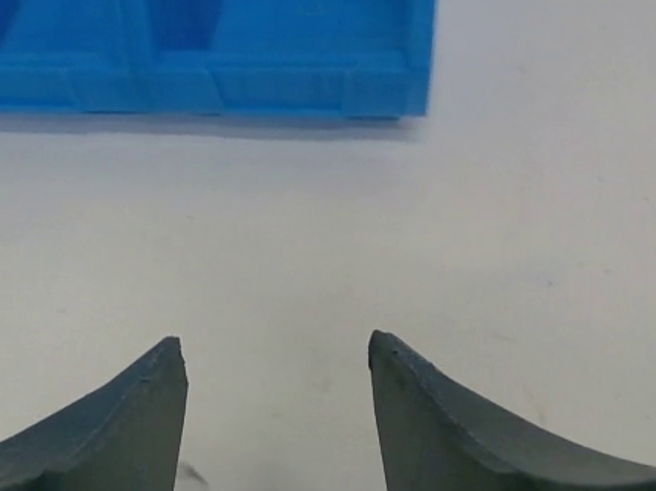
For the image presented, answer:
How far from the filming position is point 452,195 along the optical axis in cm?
32.3

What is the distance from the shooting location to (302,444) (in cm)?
25.6

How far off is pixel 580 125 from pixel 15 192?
32.6 cm

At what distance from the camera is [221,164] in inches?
13.43

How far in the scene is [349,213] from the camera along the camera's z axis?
0.32 meters

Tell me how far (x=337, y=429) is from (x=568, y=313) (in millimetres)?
121

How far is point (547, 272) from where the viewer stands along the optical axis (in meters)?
0.30

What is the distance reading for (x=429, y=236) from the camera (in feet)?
1.02

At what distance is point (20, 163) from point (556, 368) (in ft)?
1.04

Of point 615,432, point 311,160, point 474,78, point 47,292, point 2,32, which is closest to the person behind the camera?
point 615,432

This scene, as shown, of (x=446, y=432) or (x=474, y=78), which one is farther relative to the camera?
(x=474, y=78)

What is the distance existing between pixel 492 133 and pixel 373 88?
0.08m

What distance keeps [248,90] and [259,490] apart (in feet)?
0.65

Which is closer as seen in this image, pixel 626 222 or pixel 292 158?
pixel 626 222

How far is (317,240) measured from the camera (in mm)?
311

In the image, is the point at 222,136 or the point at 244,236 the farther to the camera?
the point at 222,136

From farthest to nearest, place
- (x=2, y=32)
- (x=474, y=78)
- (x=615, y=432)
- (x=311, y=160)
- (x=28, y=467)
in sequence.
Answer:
(x=2, y=32) > (x=474, y=78) > (x=311, y=160) > (x=615, y=432) > (x=28, y=467)

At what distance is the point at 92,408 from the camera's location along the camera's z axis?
0.10 meters

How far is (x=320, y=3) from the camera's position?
1.326 feet

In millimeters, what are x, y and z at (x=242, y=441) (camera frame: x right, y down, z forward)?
(-38, 87, 257)

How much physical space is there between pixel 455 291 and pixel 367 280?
0.04 m

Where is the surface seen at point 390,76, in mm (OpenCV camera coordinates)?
(30, -82, 296)

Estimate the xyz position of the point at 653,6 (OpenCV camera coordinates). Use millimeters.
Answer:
(202, -148, 392)
